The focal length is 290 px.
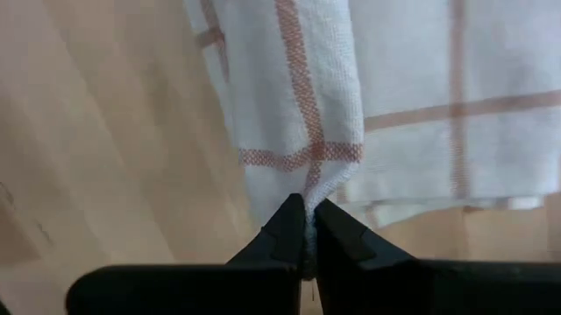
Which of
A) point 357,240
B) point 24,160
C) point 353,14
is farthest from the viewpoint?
point 24,160

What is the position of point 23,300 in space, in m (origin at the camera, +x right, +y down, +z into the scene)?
(-0.182, 0.101, 0.200)

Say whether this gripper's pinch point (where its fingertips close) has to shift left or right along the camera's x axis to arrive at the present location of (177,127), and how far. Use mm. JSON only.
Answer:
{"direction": "left", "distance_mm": 66}

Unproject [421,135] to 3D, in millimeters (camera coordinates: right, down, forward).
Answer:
(73, -12, 148)

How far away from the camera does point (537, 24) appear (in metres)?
0.13

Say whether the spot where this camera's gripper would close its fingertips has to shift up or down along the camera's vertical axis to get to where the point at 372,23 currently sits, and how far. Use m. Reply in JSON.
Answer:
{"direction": "up", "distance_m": 0.082}

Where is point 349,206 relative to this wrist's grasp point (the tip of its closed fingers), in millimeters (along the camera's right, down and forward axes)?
(28, 8, 49)

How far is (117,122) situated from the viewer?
0.15 m

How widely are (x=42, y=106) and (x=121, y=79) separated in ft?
0.16

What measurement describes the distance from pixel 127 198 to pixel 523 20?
0.730 ft

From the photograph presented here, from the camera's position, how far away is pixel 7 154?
16.2 centimetres

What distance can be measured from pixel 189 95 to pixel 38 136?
0.301ft

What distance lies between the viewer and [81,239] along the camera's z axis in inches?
7.07

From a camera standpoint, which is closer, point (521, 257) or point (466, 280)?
point (466, 280)

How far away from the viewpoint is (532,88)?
0.448 feet

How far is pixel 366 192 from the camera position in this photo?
15.6 centimetres

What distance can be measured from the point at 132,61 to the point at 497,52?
0.18 metres

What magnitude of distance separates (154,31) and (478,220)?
203 mm

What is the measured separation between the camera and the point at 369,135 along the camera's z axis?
0.487 ft

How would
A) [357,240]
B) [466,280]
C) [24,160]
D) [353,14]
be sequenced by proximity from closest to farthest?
[466,280] → [357,240] → [353,14] → [24,160]

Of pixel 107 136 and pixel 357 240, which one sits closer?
pixel 357 240

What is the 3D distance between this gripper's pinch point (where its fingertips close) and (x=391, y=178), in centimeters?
6.7

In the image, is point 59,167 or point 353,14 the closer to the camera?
point 353,14

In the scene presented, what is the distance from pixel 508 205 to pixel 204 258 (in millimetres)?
180

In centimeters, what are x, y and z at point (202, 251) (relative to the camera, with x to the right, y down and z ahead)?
(-4.9, 5.9, 17.8)

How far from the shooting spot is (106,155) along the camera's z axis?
16.0 centimetres

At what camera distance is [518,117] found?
5.56 inches
